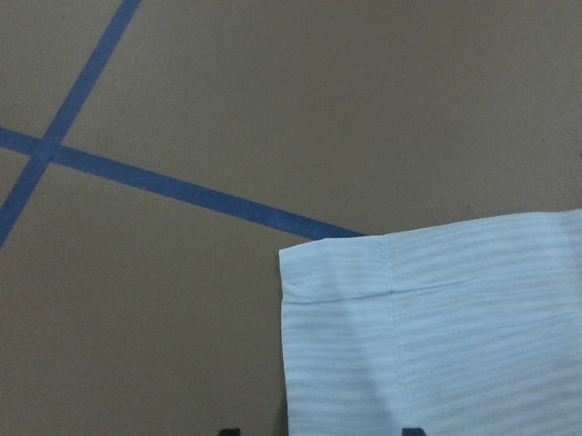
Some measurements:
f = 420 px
Q1. What's the camera depth reading for point (93, 167)?
A1. Around 0.205 m

Q2. Quick one: depth of point (22, 319)?
A2. Around 0.179 m

Q3. More than 0.1 m between the camera and point (499, 320)?
A3. Yes

Q4. Tell me which of point (250, 48) and point (393, 317) sits nearer to the lens.
A4. Point (393, 317)

